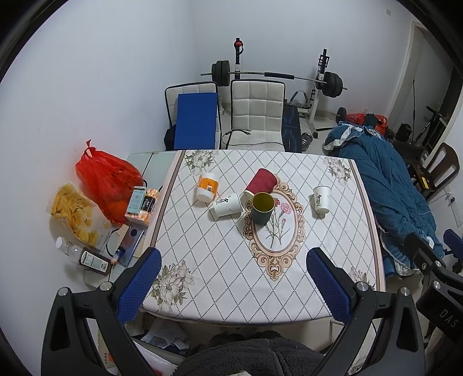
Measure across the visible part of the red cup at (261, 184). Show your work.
True span ≈ 8.4 cm
Edges: (252, 178), (272, 191)
Span in pixels = √((272 − 252)² + (191 − 178)²) = 24 px
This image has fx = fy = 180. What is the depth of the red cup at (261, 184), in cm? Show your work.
Distance from the camera = focal length × true span / span in pixels = 180 × 8.4 / 24 = 63.0 cm
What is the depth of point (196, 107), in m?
1.140
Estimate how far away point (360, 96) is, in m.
1.835
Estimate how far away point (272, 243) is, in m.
0.563
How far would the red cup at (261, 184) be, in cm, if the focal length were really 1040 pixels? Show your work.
Distance from the camera = focal length × true span / span in pixels = 1040 × 8.4 / 24 = 364.0 cm
